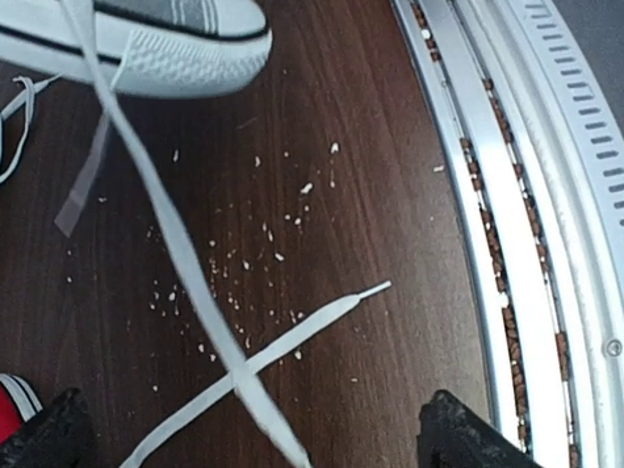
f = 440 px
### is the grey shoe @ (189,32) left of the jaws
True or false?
true

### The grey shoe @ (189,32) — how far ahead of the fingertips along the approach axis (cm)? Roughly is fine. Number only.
9

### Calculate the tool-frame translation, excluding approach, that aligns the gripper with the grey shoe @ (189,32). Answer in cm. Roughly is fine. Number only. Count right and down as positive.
[-2, -8]

